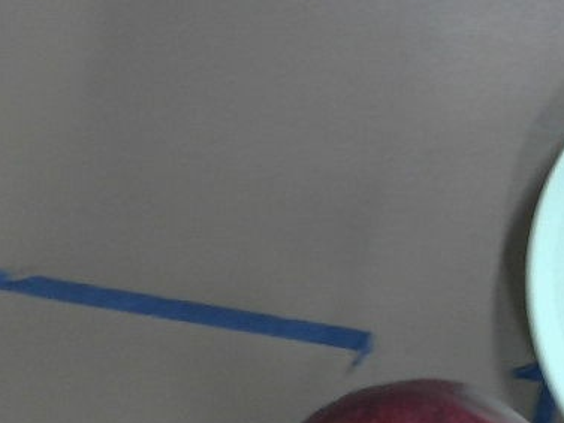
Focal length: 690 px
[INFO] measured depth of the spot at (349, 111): 34.7 cm.
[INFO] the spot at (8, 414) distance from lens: 35.5 cm.
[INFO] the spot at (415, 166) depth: 34.4 cm.
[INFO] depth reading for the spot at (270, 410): 34.5 cm.
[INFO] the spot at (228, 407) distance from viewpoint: 34.7 cm.
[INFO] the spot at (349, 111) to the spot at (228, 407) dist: 15.8 cm.
